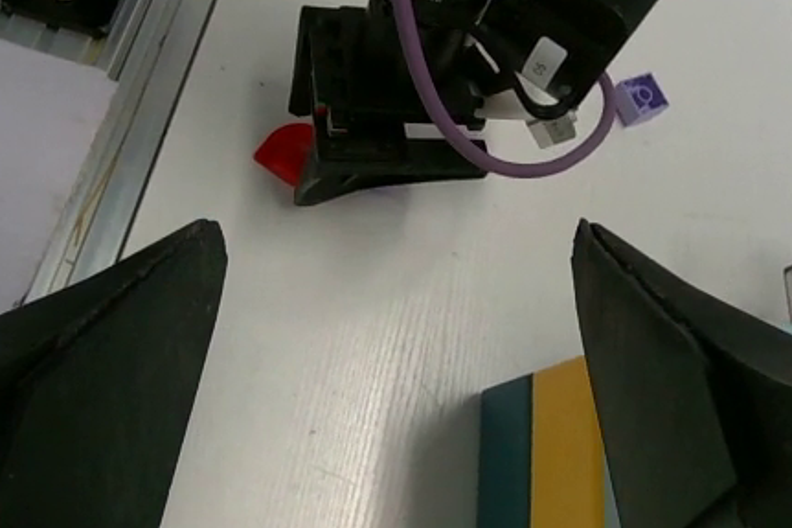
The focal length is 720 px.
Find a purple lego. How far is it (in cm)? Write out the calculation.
Position in the image: (642, 102)
Edges: (632, 77), (647, 121)
Size in pixels = √((647 − 632)² + (121 − 77)²) = 46 px
Real size ≈ 3.8 cm
Depth = focal length × real size ÷ size in pixels = 720 × 3.8 ÷ 46 = 59.5 cm
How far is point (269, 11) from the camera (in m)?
0.524
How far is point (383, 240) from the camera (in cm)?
47.7
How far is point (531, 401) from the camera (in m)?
0.372
